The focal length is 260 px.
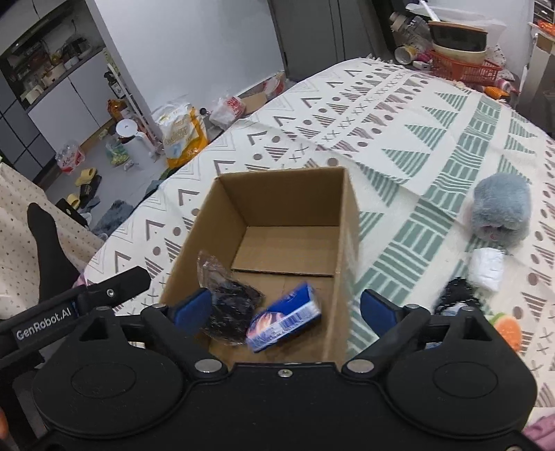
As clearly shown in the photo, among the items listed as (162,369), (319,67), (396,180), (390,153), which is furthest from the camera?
(319,67)

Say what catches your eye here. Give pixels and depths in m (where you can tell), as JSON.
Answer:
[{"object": "box", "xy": [343, 215], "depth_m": 0.208}, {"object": "blue packet", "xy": [284, 317]}]

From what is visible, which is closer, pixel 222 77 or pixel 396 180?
pixel 396 180

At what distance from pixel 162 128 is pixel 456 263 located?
1.209 meters

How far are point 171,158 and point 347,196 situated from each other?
3.838 ft

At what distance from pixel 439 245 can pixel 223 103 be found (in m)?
1.302

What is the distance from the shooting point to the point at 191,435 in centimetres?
3.4

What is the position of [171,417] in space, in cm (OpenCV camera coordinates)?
(-2.3, 3.8, 3.7)

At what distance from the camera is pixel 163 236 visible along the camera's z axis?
1.259 feet

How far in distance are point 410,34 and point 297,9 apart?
2.831 feet

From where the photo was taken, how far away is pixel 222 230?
0.301 m

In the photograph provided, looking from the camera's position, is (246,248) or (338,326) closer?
(338,326)

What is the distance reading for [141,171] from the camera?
127.9 cm

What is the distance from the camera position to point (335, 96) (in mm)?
483

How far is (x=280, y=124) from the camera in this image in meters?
0.467

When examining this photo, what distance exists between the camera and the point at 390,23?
21.57 inches

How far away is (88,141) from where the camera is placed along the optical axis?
174.7 centimetres

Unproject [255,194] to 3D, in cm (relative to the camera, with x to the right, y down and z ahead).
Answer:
(-3.5, -4.0, 30.1)
